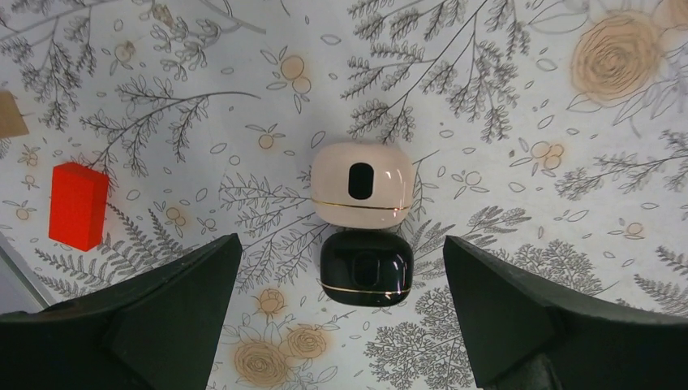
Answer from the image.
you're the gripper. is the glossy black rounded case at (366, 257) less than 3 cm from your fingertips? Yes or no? No.
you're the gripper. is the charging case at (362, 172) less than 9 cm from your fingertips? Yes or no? Yes.
